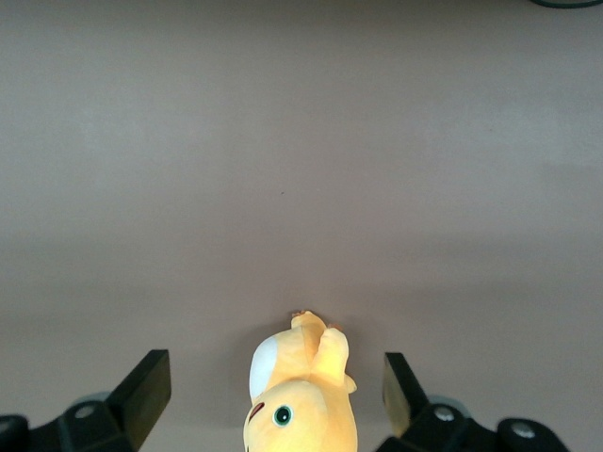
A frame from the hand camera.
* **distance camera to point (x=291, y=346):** 47.6 cm
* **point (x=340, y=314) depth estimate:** 55.1 cm
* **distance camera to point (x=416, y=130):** 52.1 cm
